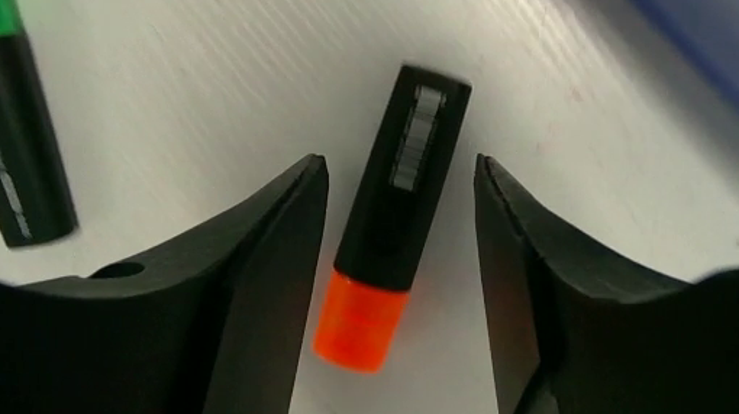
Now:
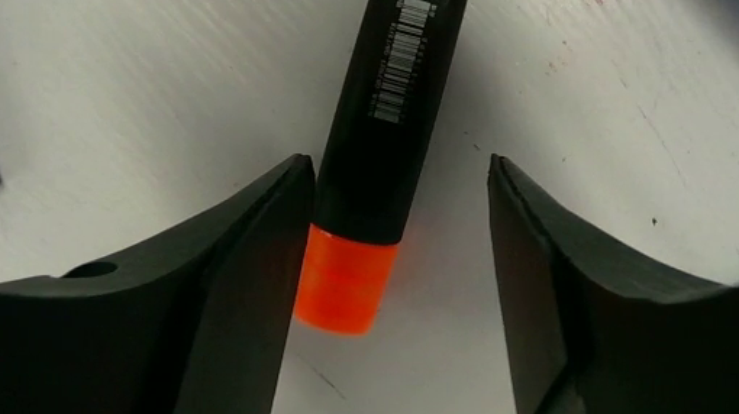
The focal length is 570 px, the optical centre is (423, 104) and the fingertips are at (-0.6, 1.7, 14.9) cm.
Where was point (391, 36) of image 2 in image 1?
[410, 120]
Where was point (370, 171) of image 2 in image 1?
[386, 228]
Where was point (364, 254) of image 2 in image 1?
[378, 298]
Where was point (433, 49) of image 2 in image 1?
[442, 132]
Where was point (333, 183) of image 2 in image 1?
[355, 237]
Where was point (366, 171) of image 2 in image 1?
[384, 228]
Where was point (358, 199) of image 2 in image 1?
[376, 251]
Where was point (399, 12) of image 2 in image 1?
[416, 102]
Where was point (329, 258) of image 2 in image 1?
[347, 300]
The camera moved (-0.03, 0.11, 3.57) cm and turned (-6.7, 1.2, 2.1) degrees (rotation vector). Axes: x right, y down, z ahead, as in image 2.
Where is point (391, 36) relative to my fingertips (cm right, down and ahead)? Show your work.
Same point in image 1: (410, 120)
Lens distortion: small
Corrected for the turn = (410, 120) rotated by (6.7, -1.2, -2.1) degrees = (397, 54)
Disparity in y = 54 - 36 = 18 px
Pixels from centre = 54 - 104 = -50 px
Depth = (focal length × move down - pixels from centre × move ahead) / disparity = (570 × 0.11 - (-50) × 3.57) / 18 = (62.7 - (-178.5)) / 18 = 241.2 / 18 = 13.4 cm
Right of the camera = (x - centre x) × depth / focal length = (391 - 423) × 13.4 / 570 = -0.8 cm
Down from the camera = (y - centre y) × depth / focal length = (36 - 104) × 13.4 / 570 = -1.6 cm
From the fingertips = (right, down, depth) - fingertips = (-0.8, -1.6, 13.4) - (-0.6, 1.7, 14.9) = (-0.2, -3.3, -1.5) cm
Is that point where the fingertips would close? no
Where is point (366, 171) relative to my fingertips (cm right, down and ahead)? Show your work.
Same point in image 1: (384, 228)
Lens distortion: small
Corrected for the turn = (384, 228) rotated by (6.7, -1.2, -2.1) degrees = (376, 161)
Disparity in x = 376 - 366 = 10 px
Pixels from centre = 376 - 423 = -47 px
Depth = (focal length × move right - pixels from centre × move ahead) / disparity = (570 × (-0.03) - (-47) × 3.57) / 10 = (-17.1 - (-167.79)) / 10 = 150.69 / 10 = 15.1 cm
Right of the camera = (x - centre x) × depth / focal length = (366 - 423) × 15.1 / 570 = -1.5 cm
Down from the camera = (y - centre y) × depth / focal length = (171 - 104) × 15.1 / 570 = 1.8 cm
From the fingertips = (right, down, depth) - fingertips = (-1.5, 1.8, 15.1) - (-0.6, 1.7, 14.9) = (-0.9, 0.1, 0.2) cm
Is that point where the fingertips would close? yes
